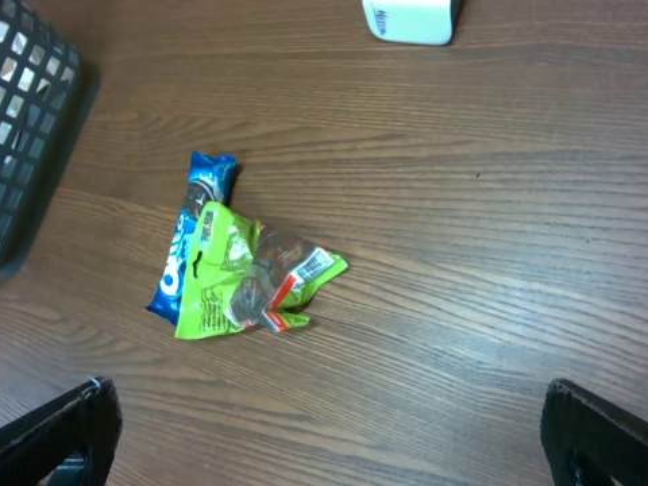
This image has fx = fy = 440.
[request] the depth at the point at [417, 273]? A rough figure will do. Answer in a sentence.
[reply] From the lens, the point at [417, 273] is about 40 centimetres away.
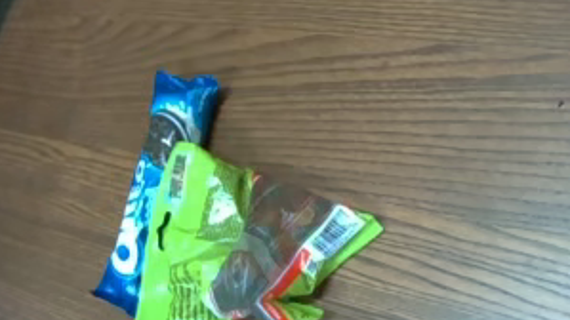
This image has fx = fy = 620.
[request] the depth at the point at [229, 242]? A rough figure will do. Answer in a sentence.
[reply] From the lens, the point at [229, 242] is about 43 centimetres away.
